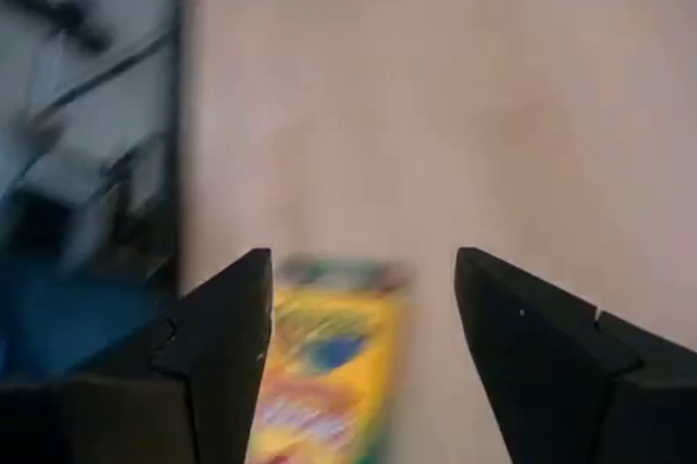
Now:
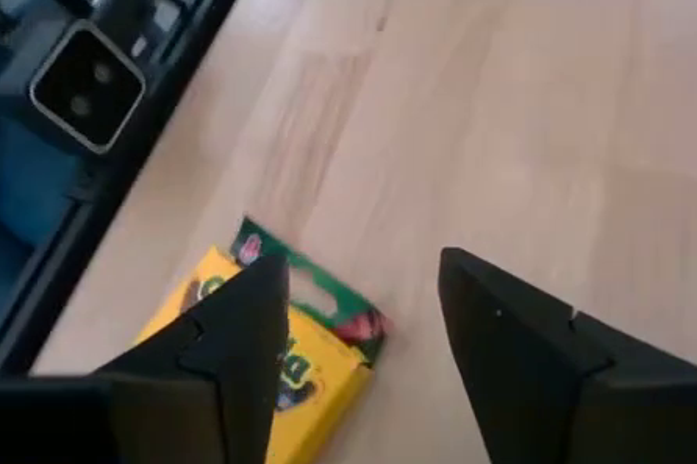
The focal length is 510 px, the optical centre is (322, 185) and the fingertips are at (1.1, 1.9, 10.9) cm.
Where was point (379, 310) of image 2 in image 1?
[398, 263]
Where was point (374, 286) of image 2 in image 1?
[388, 255]
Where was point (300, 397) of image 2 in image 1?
[360, 344]
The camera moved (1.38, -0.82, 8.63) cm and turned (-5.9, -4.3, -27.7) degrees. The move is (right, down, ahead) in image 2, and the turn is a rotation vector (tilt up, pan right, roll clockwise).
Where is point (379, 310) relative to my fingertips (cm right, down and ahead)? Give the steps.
Match in image 1: (398, 263)
Lens distortion: small
Corrected for the turn = (398, 263) rotated by (5.9, 4.3, 27.7) degrees = (402, 248)
Parallax in y = 248 - 310 = -62 px
Pixels from centre = 248 - 185 = 63 px
Depth = (focal length · move down - pixels from centre · move ahead) / parallax = (510 · (-0.82) - 63 · 8.63) / (-62) = (-418.2 - 543.69) / (-62) = -961.89 / (-62) = 15.5 cm
Right of the camera = (x - centre x) · depth / focal length = (379 - 322) · 15.5 / 510 = 1.7 cm
Down from the camera = (y - centre y) · depth / focal length = (310 - 185) · 15.5 / 510 = 3.8 cm
Offset = (right, down, depth) - fingertips = (1.7, 3.8, 15.5) - (1.1, 1.9, 10.9) = (0.6, 1.9, 4.6) cm
Between the fingers? no
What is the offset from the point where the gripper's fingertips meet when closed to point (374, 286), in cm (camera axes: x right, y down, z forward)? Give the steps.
Match in image 1: (388, 255)
Lens distortion: small
Corrected for the turn = (388, 255) rotated by (5.9, 4.3, 27.7) degrees = (397, 236)
Parallax in y = 236 - 286 = -50 px
Pixels from centre = 236 - 185 = 51 px
Depth = (focal length · move down - pixels from centre · move ahead) / parallax = (510 · (-0.82) - 51 · 8.63) / (-50) = (-418.2 - 440.13) / (-50) = -858.33 / (-50) = 17.2 cm
Right of the camera = (x - centre x) · depth / focal length = (374 - 322) · 17.2 / 510 = 1.8 cm
Down from the camera = (y - centre y) · depth / focal length = (286 - 185) · 17.2 / 510 = 3.4 cm
Offset = (right, down, depth) - fingertips = (1.8, 3.4, 17.2) - (1.1, 1.9, 10.9) = (0.7, 1.5, 6.3) cm
Between the fingers? no
